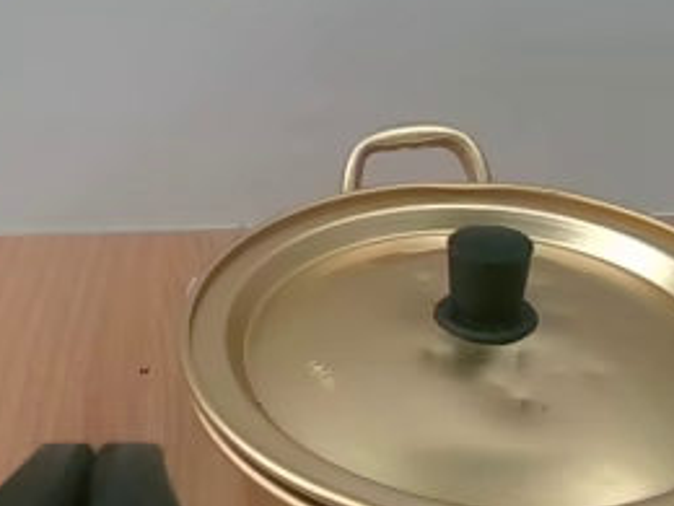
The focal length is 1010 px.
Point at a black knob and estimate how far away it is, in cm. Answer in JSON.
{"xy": [486, 312], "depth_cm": 27.0}
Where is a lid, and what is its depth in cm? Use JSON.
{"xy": [439, 359], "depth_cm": 26.4}
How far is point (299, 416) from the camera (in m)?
0.26
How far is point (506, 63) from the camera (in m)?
0.45
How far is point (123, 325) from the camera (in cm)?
42.5
